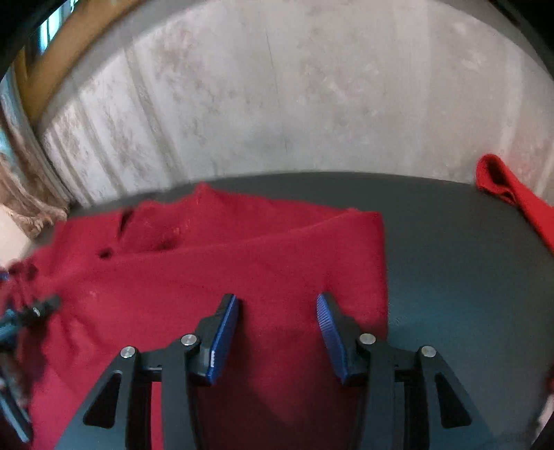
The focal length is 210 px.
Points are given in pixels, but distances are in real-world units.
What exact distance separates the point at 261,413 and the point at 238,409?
12 mm

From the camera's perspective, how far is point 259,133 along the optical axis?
0.888 feet

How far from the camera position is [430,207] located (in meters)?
0.187

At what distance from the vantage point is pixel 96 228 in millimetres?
220

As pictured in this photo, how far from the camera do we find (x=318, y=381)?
0.086 meters

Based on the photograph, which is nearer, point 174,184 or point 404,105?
point 404,105

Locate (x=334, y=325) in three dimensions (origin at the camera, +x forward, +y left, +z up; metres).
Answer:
(0.085, -0.024, -0.036)

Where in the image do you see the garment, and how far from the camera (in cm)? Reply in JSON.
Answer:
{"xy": [242, 270], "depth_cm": 13.5}

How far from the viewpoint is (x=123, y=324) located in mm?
116

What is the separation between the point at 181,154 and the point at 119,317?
275mm

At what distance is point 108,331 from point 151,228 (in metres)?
0.120

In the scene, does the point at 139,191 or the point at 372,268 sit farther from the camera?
the point at 139,191

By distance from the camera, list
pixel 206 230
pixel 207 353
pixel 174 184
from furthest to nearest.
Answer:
pixel 174 184 → pixel 206 230 → pixel 207 353

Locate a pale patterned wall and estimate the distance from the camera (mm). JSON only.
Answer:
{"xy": [311, 86], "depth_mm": 211}

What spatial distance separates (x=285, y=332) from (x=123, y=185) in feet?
1.495

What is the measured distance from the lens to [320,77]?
0.200 m

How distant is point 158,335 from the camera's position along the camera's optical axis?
11.1 centimetres

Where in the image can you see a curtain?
(24, 204)

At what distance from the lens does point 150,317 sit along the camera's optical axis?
4.72 inches

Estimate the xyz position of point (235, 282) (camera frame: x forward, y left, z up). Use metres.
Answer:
(0.131, 0.026, -0.026)
